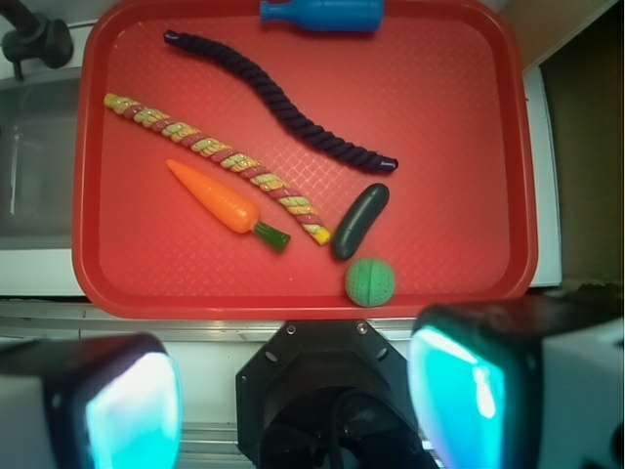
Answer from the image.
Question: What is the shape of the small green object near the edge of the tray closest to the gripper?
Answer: The small green object is round, like a ball.

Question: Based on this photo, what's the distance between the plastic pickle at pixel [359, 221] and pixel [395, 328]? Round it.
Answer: I'd say 4 inches.

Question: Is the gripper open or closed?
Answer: The gripper is open, with its two fingers spread apart.

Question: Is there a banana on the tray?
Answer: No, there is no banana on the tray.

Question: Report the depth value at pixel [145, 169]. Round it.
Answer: Roughly 11 inches.

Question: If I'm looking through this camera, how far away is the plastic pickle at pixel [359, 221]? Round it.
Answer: Approximately 10 inches.

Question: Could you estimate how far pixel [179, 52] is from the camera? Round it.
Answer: About 11 inches.

